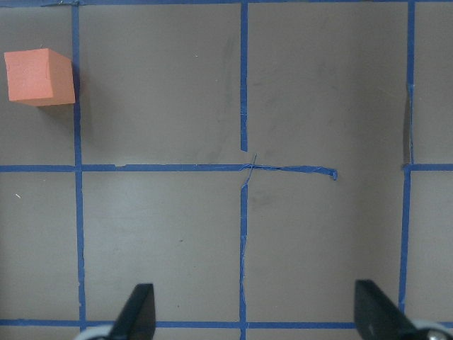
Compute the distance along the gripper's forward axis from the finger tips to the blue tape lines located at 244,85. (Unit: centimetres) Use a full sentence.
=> The fingertips would come level with the blue tape lines located at 244,85 after a forward move of 33.0 centimetres.
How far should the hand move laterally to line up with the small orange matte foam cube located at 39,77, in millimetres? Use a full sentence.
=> Taken left-right from the claw, the small orange matte foam cube located at 39,77 is located 256 millimetres left.
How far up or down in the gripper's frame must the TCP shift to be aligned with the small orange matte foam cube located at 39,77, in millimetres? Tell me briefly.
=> Shift 150 millimetres up.
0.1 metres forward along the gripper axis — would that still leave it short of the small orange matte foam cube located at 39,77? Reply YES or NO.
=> YES
